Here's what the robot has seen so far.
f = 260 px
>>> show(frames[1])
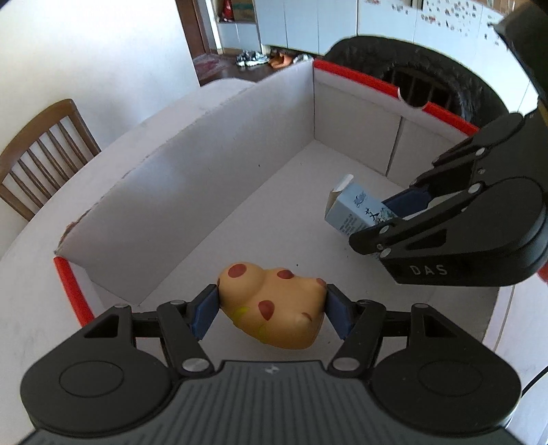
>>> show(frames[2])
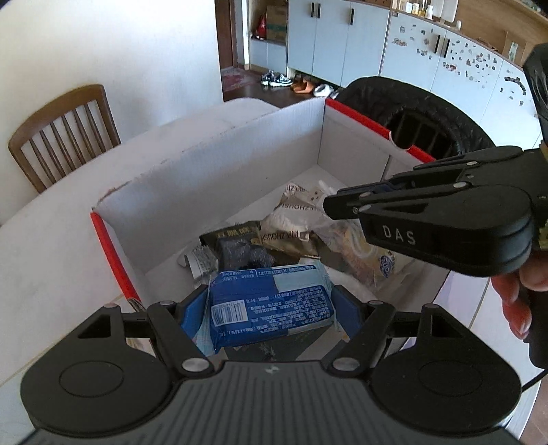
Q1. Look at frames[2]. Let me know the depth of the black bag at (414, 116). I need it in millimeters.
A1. 543

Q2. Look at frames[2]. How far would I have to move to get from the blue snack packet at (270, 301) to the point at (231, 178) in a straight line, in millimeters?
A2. 162

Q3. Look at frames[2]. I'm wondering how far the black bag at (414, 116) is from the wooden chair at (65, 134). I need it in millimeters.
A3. 1210

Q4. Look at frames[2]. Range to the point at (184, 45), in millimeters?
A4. 857

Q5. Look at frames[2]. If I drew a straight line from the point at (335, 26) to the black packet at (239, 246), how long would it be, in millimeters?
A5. 2178

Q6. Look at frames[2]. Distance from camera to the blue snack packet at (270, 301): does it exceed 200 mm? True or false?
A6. False.

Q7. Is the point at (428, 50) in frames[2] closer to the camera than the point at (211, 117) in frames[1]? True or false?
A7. False.

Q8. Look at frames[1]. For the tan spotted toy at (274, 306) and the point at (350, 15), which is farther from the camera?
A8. point at (350, 15)

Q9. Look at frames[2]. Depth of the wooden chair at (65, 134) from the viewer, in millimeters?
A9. 718

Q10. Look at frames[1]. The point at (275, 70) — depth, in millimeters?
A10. 2013

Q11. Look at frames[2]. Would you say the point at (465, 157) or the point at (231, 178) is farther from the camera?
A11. point at (231, 178)

